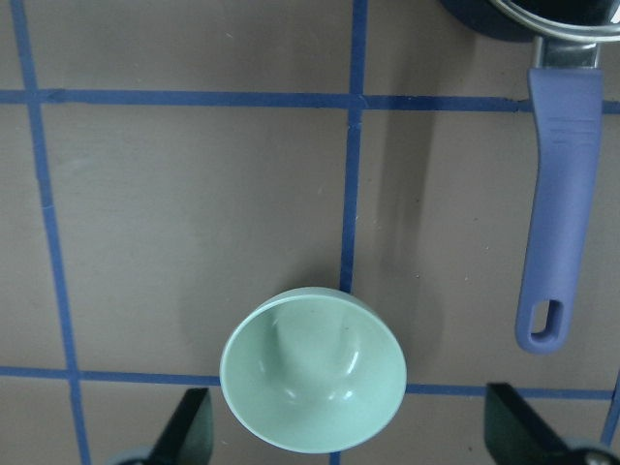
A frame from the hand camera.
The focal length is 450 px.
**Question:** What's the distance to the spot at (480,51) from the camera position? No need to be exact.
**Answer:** 12 in from the camera.

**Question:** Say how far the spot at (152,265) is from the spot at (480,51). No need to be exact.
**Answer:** I'd say 12 in.

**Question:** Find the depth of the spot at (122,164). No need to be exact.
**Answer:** Roughly 13 in from the viewpoint.

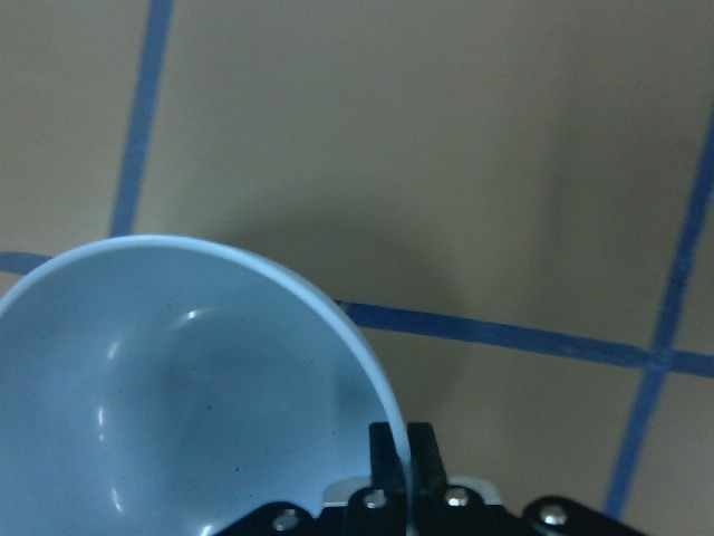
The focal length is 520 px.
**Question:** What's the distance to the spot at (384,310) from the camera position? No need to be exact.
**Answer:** 9 in from the camera.

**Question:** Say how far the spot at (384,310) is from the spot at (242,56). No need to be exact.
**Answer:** I'd say 5 in.

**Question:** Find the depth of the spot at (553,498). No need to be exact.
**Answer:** Roughly 4 in from the viewpoint.

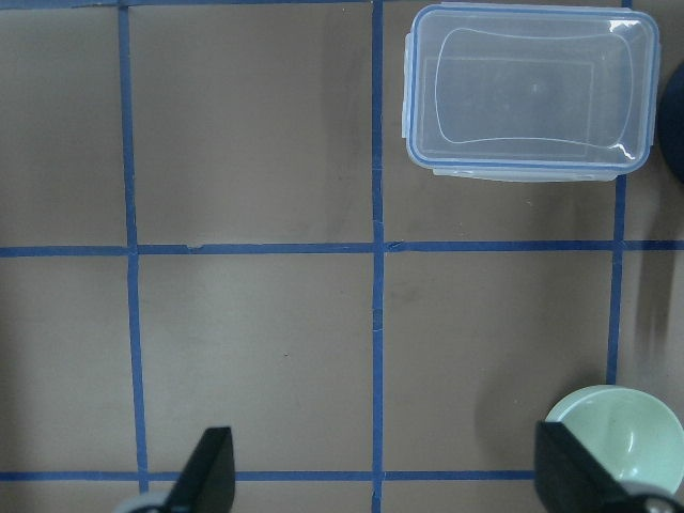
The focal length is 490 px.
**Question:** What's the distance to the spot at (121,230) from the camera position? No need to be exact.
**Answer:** 19 in from the camera.

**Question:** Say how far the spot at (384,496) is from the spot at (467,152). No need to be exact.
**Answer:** I'd say 14 in.

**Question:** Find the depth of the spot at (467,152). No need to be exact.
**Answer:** Roughly 16 in from the viewpoint.

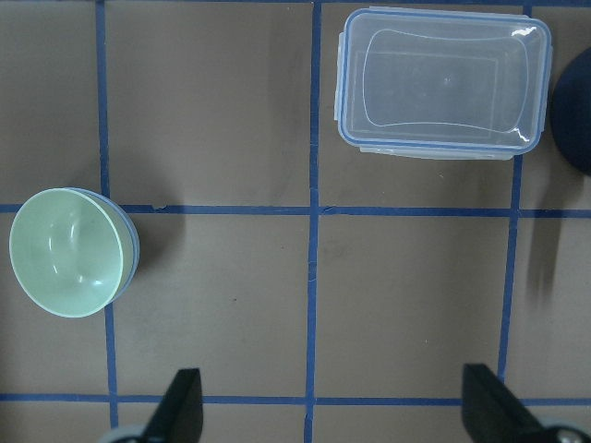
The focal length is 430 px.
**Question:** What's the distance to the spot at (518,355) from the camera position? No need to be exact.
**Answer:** 21 in from the camera.

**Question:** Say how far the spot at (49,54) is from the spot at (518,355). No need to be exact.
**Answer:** I'd say 26 in.

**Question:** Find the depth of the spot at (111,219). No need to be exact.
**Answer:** Roughly 17 in from the viewpoint.

